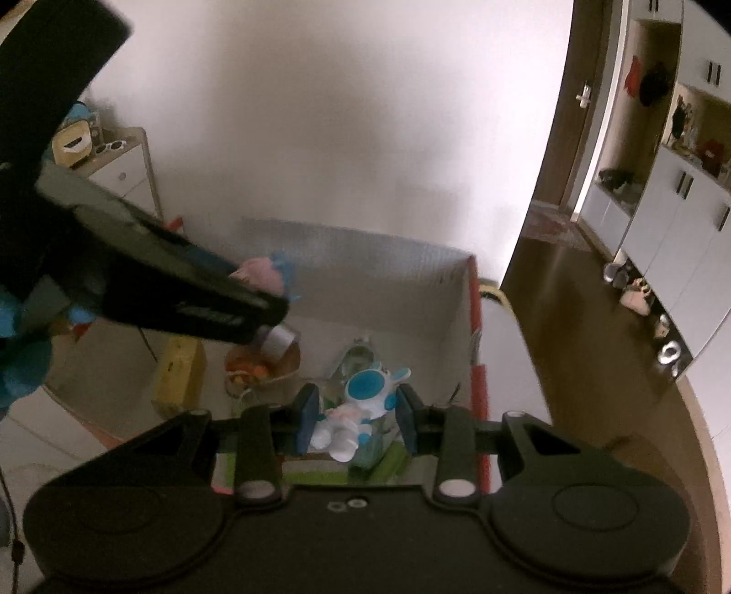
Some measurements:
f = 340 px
Q1. Is it the case that the surface at (x=576, y=163) is closer to the camera than the surface at (x=425, y=322)?
A1. no

Q2. please estimate depth for the surface at (x=164, y=476)
(in centimeters) Tell me briefly.
A2. I'd estimate 5.5 centimetres.

Q3. Depth of the surface at (x=496, y=293) from the viewer in centimeters? Tell me briefly.
A3. It's about 114.3 centimetres away.

Q4. camera to the surface at (x=413, y=37) distance pls
(in centimeters) Tell me briefly.
A4. Close to 66.4 centimetres.

Q5. Need the closer of the surface at (x=238, y=318) and the surface at (x=480, y=314) to the camera. Tell me briefly.
A5. The surface at (x=238, y=318) is in front.

